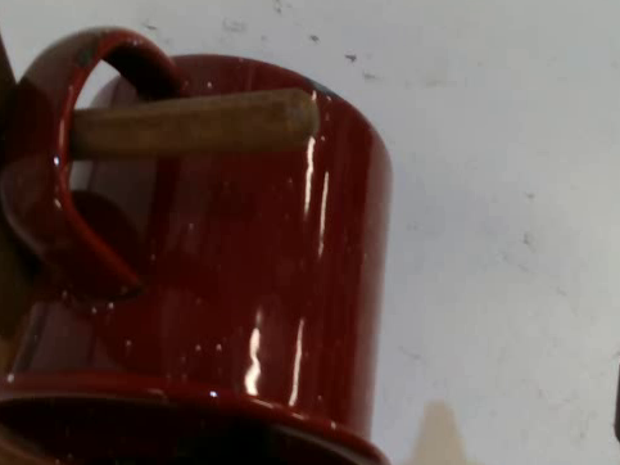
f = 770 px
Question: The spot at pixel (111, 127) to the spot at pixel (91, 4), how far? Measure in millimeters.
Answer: Estimated: 228 mm.

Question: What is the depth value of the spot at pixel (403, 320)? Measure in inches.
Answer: I'd say 12.1 in.

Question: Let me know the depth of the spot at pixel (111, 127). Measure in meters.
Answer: It's roughly 0.141 m from the lens.

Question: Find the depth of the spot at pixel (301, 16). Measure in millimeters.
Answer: 362 mm from the camera.

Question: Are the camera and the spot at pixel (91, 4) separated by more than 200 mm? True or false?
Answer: true

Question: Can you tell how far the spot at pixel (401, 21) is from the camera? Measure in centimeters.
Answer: It's 36.9 cm away.

